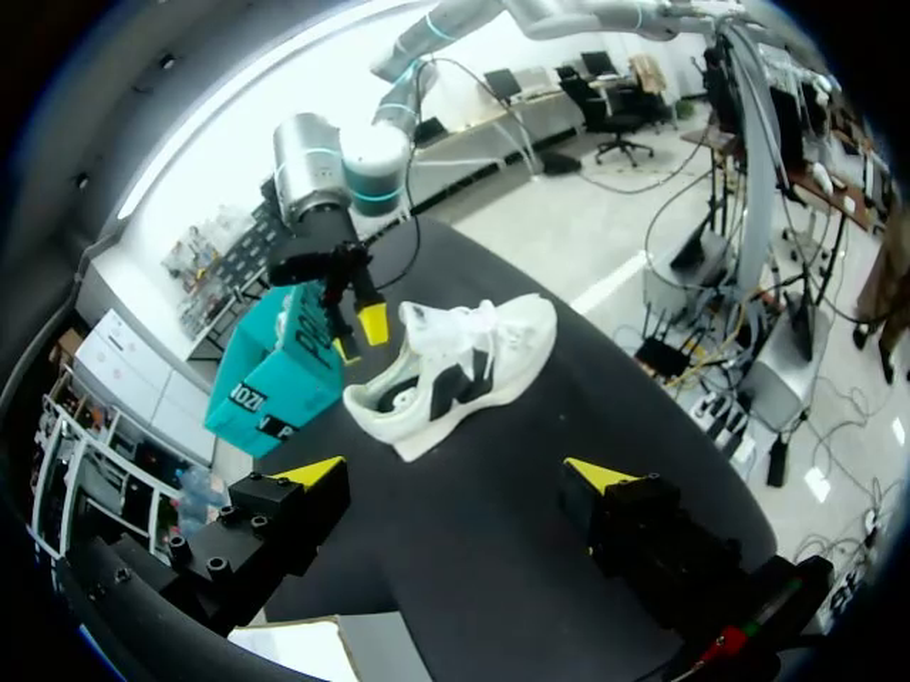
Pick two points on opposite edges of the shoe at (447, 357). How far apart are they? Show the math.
Real size ≈ 28.3 cm
Edge pixels: (351, 416), (545, 299)
Size in the image = √((545 − 351)² + (416 − 299)²) = 227 px
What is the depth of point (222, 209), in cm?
205.6
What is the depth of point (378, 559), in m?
0.303
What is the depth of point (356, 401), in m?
0.339
